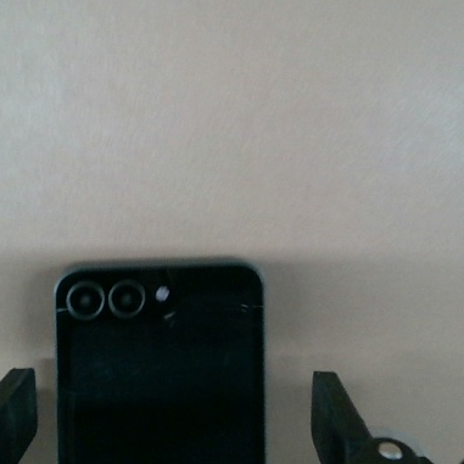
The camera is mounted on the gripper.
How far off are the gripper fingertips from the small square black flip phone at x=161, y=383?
5 mm
